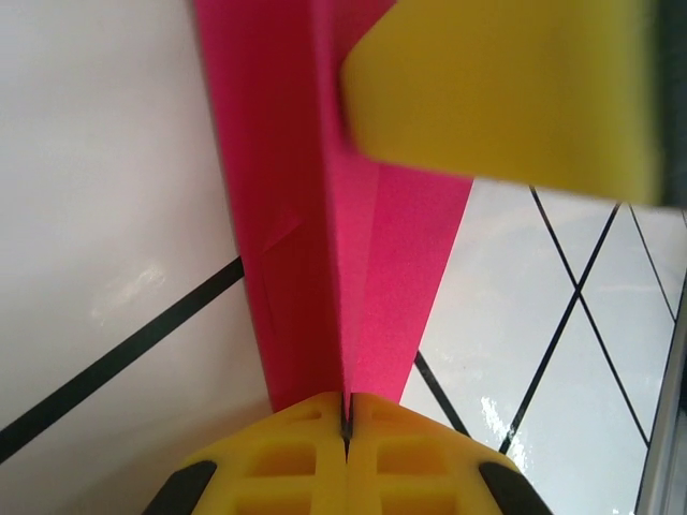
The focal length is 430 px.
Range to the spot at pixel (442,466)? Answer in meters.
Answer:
~0.066 meters
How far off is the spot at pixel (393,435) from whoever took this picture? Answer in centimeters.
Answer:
~7.2 centimeters
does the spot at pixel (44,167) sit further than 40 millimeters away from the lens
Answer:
Yes
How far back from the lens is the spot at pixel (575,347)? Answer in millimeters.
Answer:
~181 millimeters
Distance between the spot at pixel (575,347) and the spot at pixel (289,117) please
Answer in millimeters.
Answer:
~163 millimeters
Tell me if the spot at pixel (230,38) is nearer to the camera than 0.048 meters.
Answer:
No
